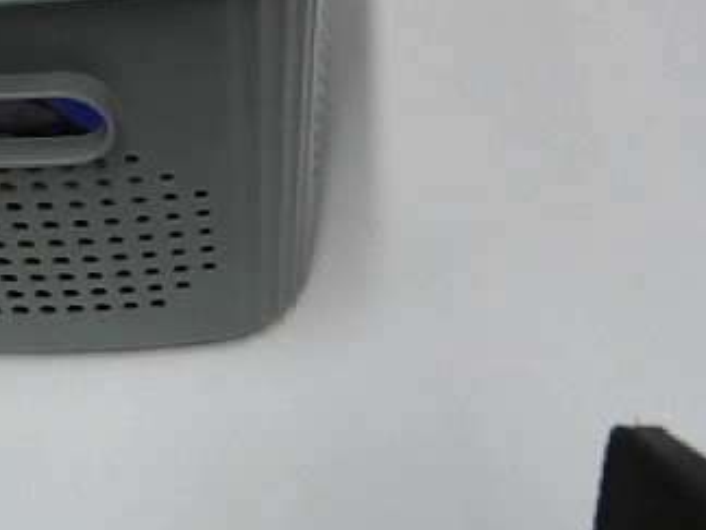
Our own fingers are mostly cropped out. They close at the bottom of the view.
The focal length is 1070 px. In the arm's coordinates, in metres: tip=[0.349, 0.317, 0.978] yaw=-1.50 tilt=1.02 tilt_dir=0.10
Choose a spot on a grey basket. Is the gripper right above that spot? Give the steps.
Grey basket: at (3, 232)
Where the gripper would land: below the image
Offset right in the image ≈ -0.090 m
Offset up in the image ≈ 0.172 m
Image right, in the arm's axes = (cos(yaw), sin(yaw)) = (cos(-1.50), sin(-1.50)) = (0.071, -0.997)
Image up, in the arm's axes = (-sin(yaw), cos(yaw)) = (0.997, 0.071)
Move = offset right * image right + offset up * image up = -0.090 * (0.071, -0.997) + 0.172 * (0.997, 0.071) = (0.165, 0.102) m
New position = tip + move = (0.349, 0.317) + (0.165, 0.102) = (0.514, 0.419) m
Distance to move = sqrt(0.165^2 + 0.102^2) = 0.194 m
Lined up (within 0.02 m)? 0.194 >= 0.02, so no
